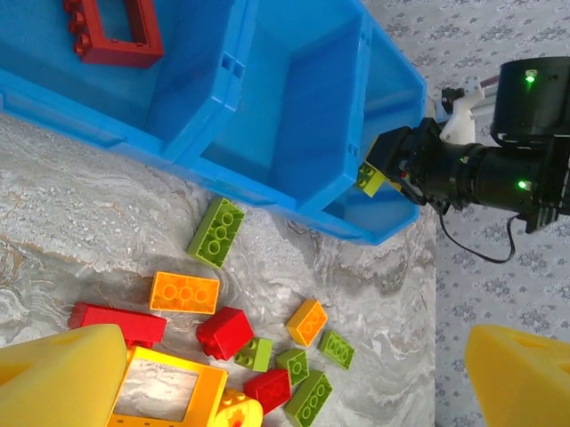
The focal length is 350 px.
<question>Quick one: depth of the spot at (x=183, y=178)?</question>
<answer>0.311 metres</answer>
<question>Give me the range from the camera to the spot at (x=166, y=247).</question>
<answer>0.324 metres</answer>
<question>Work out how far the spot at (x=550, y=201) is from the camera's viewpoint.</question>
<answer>0.276 metres</answer>
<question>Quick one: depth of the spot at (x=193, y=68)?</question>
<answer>0.268 metres</answer>
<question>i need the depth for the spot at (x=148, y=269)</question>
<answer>0.311 metres</answer>
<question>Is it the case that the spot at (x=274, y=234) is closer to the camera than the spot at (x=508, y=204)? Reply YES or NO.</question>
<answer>NO</answer>
